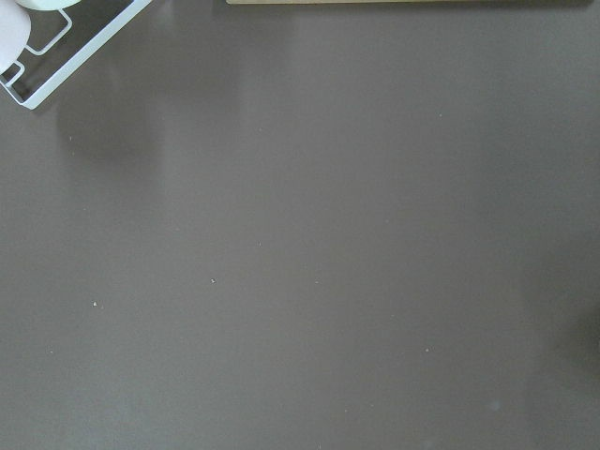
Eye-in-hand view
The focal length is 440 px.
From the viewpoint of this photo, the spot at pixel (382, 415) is 371 mm away.
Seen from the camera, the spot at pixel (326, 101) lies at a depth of 385 mm.
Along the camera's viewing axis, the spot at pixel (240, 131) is 388 mm out.
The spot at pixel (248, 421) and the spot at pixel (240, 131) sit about 253 mm from each other.
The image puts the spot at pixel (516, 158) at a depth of 374 mm.
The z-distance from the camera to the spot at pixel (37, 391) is 388 mm.
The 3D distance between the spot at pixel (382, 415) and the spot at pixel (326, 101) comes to 276 mm.
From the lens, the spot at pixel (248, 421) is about 377 mm away.
